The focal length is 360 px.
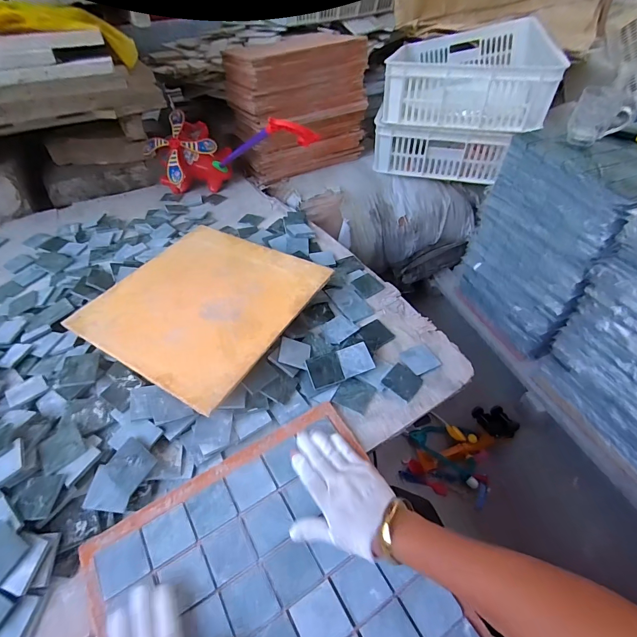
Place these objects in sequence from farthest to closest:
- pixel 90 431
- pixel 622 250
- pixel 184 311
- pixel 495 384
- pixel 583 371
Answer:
1. pixel 495 384
2. pixel 583 371
3. pixel 622 250
4. pixel 184 311
5. pixel 90 431

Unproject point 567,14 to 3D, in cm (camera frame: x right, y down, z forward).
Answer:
(90.6, -110.4, 131.7)

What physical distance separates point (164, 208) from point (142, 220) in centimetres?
7.4

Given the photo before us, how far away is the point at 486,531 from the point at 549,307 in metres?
0.572

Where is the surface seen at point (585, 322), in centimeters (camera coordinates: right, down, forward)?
(62.3, 1.0, 84.5)

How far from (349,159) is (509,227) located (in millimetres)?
531

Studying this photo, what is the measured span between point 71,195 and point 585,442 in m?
1.516

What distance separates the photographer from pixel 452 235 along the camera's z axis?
46.36 inches

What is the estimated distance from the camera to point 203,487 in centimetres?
45.0

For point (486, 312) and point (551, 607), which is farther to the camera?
point (486, 312)

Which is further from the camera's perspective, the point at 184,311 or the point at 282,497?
the point at 184,311

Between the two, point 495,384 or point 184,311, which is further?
point 495,384

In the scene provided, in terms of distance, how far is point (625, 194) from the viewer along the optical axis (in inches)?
26.48

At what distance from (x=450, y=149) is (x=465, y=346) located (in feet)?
1.977

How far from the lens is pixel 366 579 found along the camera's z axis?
0.391 meters

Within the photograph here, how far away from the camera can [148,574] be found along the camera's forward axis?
39.6 cm

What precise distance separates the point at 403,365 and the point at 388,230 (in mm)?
627

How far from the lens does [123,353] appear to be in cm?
54.3

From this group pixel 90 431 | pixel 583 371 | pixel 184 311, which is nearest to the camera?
pixel 90 431

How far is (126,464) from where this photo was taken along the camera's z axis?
451 mm

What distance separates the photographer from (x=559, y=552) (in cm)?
95.2

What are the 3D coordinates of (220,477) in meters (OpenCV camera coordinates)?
(-0.125, 0.203, 0.456)

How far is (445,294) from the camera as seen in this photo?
126.7cm
